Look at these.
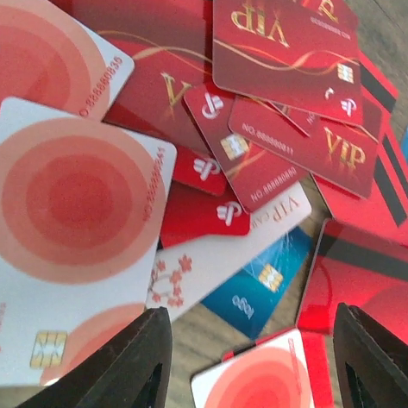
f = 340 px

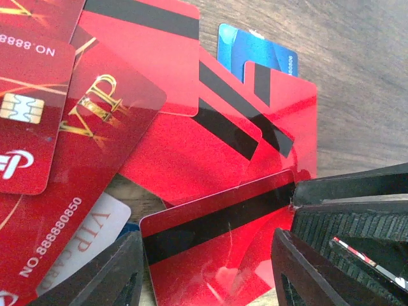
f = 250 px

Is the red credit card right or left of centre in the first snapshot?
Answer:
right
